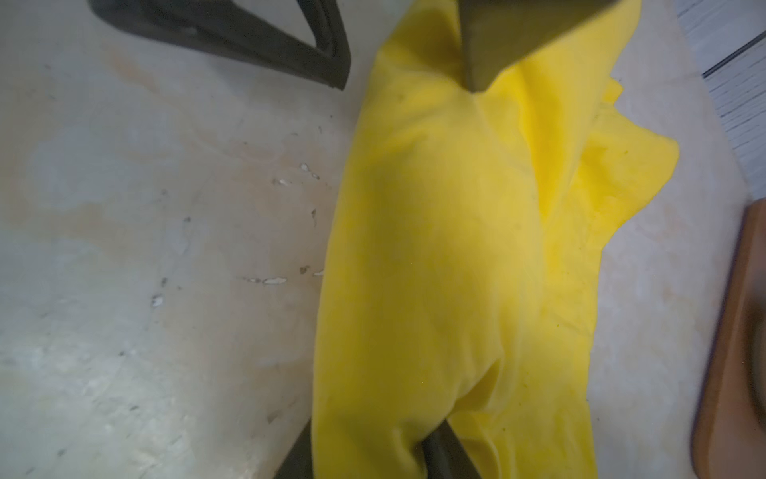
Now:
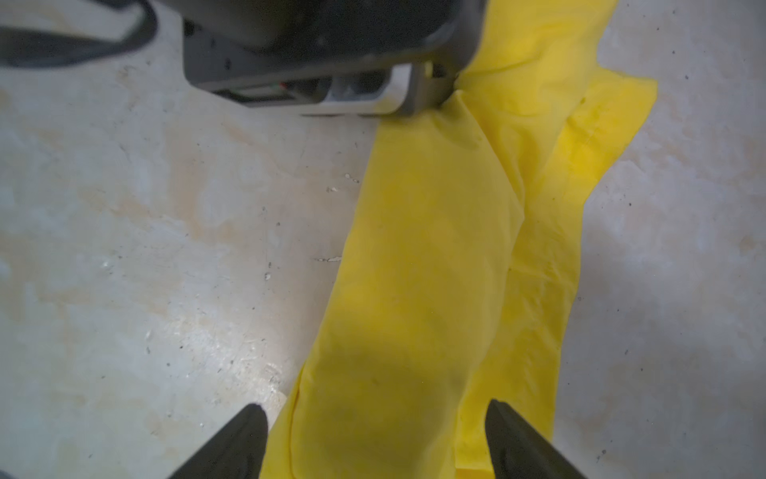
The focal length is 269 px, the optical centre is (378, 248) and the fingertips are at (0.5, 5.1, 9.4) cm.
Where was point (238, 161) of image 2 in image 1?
[126, 112]
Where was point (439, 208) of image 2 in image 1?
[475, 216]
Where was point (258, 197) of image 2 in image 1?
[157, 173]
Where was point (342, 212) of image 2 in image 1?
[292, 215]
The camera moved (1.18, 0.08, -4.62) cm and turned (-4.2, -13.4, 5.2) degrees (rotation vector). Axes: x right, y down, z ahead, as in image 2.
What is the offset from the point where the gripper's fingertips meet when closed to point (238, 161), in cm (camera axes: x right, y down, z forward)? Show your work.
In image 1: (126, 112)
Lens distortion: small
Corrected for the turn = (126, 112) rotated by (4.2, 13.4, -5.2) degrees = (209, 130)
Disparity in y = 130 - 161 = -31 px
Pixels from centre = 130 - 248 = -118 px
Depth = (focal length * move down - pixels from centre * move ahead) / disparity = (269 * 0.08 - (-118) * (-4.62)) / (-31) = (21.52 - 545.16) / (-31) = -523.64 / (-31) = 16.9 cm
Right of the camera ≈ -8.8 cm
Down from the camera ≈ -5.1 cm
From the fingertips = (right, down, depth) - fingertips = (-8.8, -5.1, 16.9) - (0.5, 5.1, 9.4) = (-9.3, -10.2, 7.5) cm
Between the fingers? no
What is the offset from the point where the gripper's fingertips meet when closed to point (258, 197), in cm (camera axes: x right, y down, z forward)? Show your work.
In image 1: (157, 173)
Lens distortion: small
Corrected for the turn = (157, 173) rotated by (4.2, 13.4, -5.2) degrees = (238, 179)
Disparity in x = 238 - 258 = -20 px
Pixels from centre = 238 - 378 = -140 px
Depth = (focal length * move right - pixels from centre * move ahead) / disparity = (269 * 1.18 - (-140) * (-4.62)) / (-20) = (317.42 - 646.8) / (-20) = -329.38 / (-20) = 16.5 cm
Right of the camera ≈ -7.3 cm
Down from the camera ≈ -2.9 cm
From the fingertips = (right, down, depth) - fingertips = (-7.3, -2.9, 16.5) - (0.5, 5.1, 9.4) = (-7.8, -8.0, 7.1) cm
Between the fingers? no
